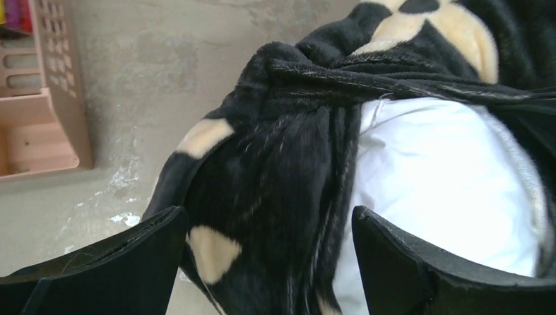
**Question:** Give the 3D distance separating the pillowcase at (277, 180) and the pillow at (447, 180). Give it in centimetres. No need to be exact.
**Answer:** 10 centimeters

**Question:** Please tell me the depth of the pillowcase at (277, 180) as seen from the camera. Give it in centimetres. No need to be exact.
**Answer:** 18 centimeters

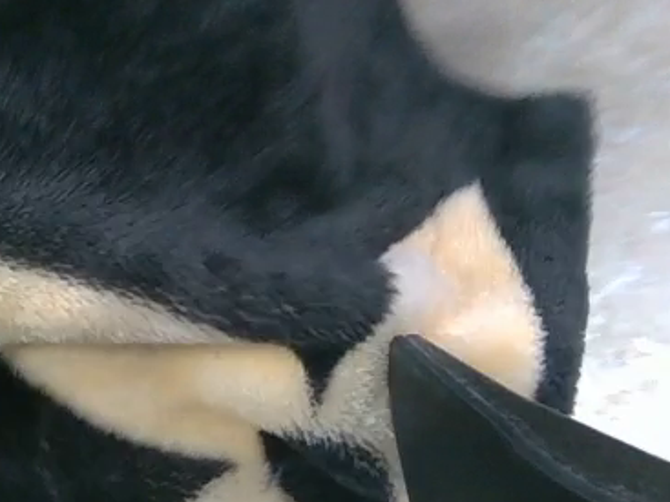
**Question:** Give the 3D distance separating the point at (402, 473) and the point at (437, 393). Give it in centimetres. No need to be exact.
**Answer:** 3 centimeters

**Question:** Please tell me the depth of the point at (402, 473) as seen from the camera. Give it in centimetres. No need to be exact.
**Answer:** 14 centimeters

